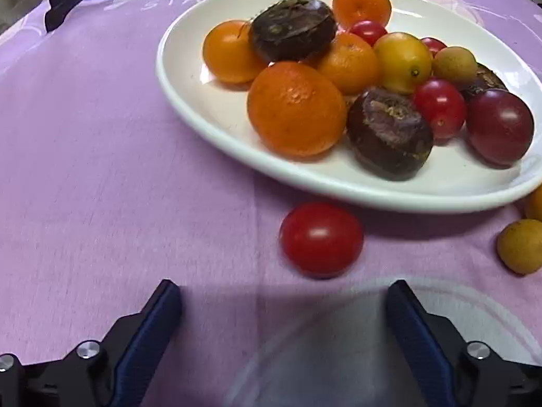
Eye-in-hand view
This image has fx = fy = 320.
1. Relative to the white oval ceramic plate at (454, 183), how far left/right, up/down and forward/back is the mandarin at (294, 107), using the camera's directions?
Left 7.9 cm, up 2.8 cm, back 1.7 cm
2. Suppose the fingers open to 8 cm. Is the mandarin too wide to slip between them?
No
